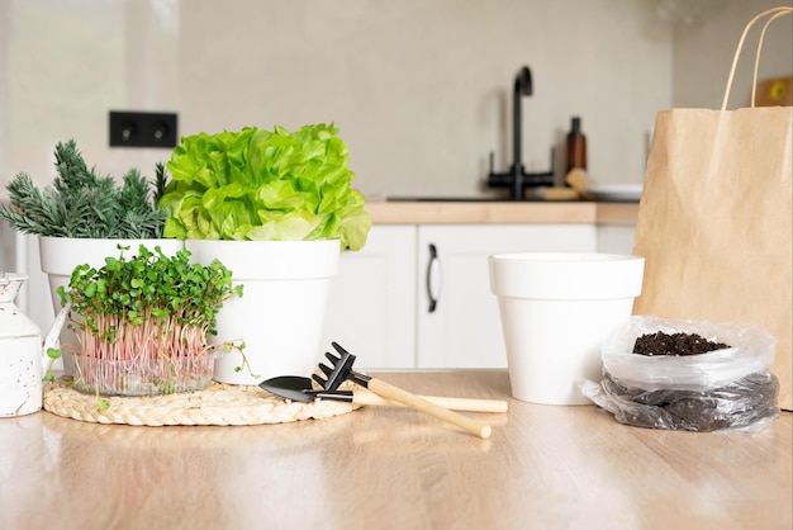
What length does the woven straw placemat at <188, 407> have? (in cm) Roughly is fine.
32
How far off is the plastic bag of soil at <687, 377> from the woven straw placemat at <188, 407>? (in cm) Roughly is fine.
51
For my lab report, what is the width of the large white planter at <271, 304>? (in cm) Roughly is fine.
15
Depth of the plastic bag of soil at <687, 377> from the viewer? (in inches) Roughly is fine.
61
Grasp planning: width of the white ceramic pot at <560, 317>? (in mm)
137
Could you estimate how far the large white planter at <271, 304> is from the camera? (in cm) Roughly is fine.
168
